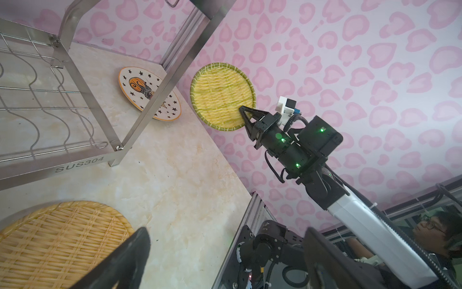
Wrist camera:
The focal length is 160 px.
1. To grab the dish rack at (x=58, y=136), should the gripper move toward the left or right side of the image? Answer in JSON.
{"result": "left"}
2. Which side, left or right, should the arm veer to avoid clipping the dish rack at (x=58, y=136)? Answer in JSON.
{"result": "right"}
